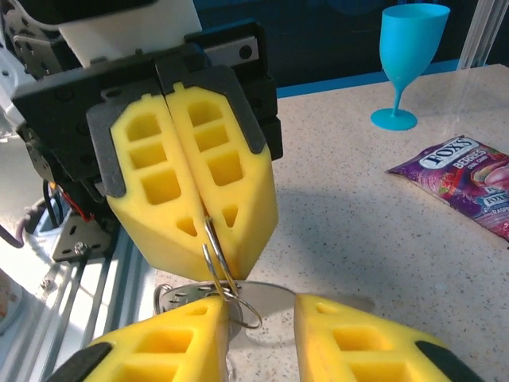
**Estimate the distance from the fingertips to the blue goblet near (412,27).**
44.8 cm.

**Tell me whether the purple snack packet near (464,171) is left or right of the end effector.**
Right.

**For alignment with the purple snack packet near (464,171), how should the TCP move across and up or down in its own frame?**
Right 24.8 cm, down 6.8 cm.

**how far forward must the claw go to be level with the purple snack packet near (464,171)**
27.8 cm.

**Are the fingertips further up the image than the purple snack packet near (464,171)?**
No.

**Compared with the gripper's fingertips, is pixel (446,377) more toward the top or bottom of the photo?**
Bottom.

